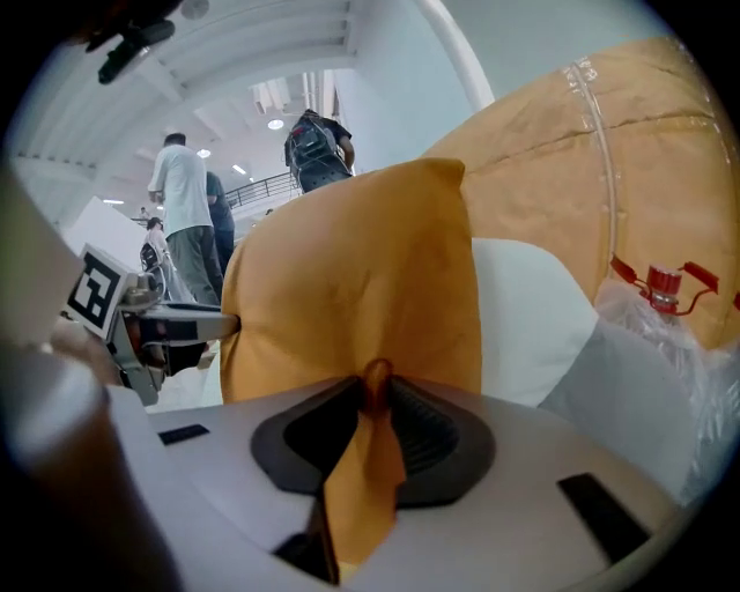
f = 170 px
Tell me the distance from the viewpoint to the spot at (x=501, y=260). 203 mm.
Which is closer to the camera if you compare the spot at (x=524, y=251) and the spot at (x=512, y=163)? The spot at (x=524, y=251).
Which is farther away in this picture, the spot at (x=474, y=222) or the spot at (x=257, y=206)? The spot at (x=257, y=206).
Please report the distance between the lens and the spot at (x=504, y=311). 183 mm.
Estimate the distance between the camera and the spot at (x=513, y=324). 171 mm.
Give me the direct distance from the spot at (x=512, y=163) to the spot at (x=257, y=206). 7459 mm.
